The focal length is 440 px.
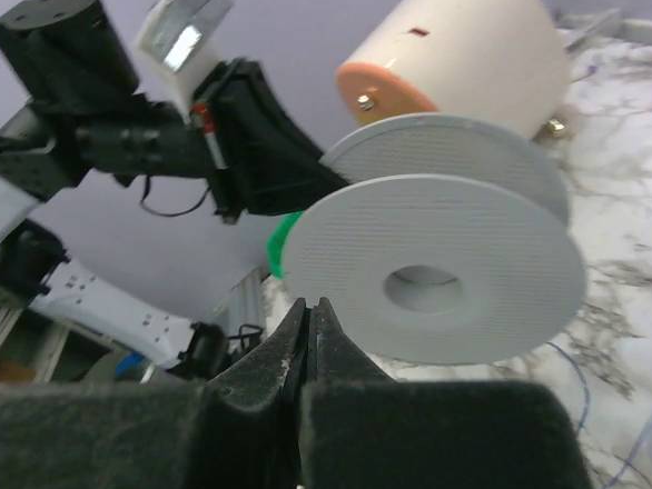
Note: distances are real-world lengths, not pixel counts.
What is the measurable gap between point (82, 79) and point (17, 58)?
0.142 ft

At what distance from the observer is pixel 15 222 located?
16.32 inches

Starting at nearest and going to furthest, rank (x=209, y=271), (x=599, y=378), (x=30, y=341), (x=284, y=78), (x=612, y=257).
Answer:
(x=599, y=378), (x=612, y=257), (x=284, y=78), (x=209, y=271), (x=30, y=341)

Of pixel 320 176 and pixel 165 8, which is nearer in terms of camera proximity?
pixel 165 8

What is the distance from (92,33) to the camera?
0.863 ft

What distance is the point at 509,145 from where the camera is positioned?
0.270 meters

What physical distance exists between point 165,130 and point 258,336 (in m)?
0.533

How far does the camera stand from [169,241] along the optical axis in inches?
34.56

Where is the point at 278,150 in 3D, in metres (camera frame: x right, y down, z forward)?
(-0.032, -0.063, 0.295)

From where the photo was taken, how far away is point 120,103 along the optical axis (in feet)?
0.968

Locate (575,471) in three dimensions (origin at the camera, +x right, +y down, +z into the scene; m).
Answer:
(0.017, 0.015, 0.029)

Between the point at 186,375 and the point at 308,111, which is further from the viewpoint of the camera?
the point at 308,111

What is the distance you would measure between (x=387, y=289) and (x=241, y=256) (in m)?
0.661

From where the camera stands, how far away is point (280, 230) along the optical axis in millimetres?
797

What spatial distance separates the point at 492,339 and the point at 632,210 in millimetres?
264

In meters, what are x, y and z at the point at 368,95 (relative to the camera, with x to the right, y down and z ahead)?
(0.052, -0.181, 0.528)

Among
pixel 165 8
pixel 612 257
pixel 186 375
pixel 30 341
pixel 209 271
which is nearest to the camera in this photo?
pixel 165 8

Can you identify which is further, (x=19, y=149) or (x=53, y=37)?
(x=19, y=149)

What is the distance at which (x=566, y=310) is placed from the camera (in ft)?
0.884

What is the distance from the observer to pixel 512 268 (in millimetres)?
255

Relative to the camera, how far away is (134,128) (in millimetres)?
301

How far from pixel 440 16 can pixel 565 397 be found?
39.9 cm
